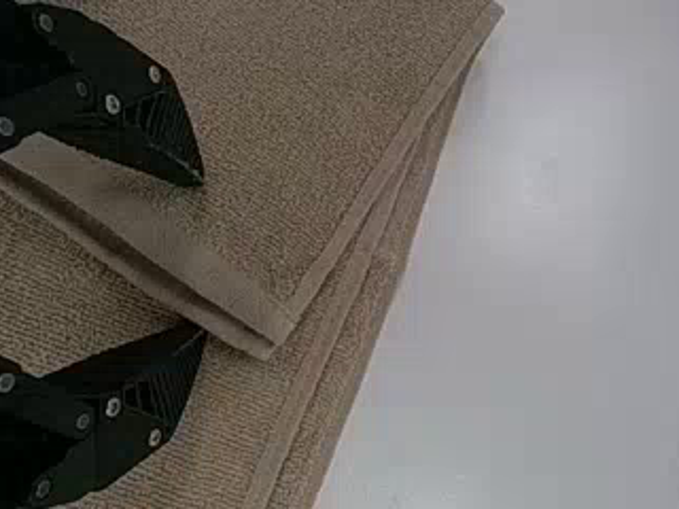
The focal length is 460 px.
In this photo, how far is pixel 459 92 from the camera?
0.25 m

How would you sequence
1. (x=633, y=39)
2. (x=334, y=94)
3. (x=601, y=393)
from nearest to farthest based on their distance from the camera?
(x=334, y=94) → (x=601, y=393) → (x=633, y=39)

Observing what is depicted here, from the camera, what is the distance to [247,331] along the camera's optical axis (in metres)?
0.19

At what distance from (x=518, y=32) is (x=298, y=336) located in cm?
24.5

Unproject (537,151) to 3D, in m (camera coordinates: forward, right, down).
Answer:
(0.280, 0.124, -0.064)

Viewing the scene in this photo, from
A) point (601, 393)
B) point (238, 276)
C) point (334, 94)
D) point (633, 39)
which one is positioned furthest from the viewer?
point (633, 39)

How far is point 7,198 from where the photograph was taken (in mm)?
178

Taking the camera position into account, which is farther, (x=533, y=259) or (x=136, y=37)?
(x=533, y=259)

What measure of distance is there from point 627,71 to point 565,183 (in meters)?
0.12

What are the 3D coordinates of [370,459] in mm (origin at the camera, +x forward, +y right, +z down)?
(217, 15, 97)

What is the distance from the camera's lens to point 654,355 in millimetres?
282

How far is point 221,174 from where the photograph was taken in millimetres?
195

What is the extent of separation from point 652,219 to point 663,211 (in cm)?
1.4

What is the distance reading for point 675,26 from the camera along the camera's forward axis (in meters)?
0.35

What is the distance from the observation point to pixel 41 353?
6.87 inches

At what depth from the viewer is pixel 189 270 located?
0.18m

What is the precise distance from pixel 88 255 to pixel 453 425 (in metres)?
0.18

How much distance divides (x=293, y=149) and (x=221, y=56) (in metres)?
0.05

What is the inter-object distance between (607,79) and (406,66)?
177 millimetres

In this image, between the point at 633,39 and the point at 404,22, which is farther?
the point at 633,39

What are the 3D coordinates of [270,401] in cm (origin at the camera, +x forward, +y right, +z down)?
(19.6, -2.9, 6.2)

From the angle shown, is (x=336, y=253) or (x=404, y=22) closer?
(x=336, y=253)

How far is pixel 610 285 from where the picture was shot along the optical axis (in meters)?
0.28
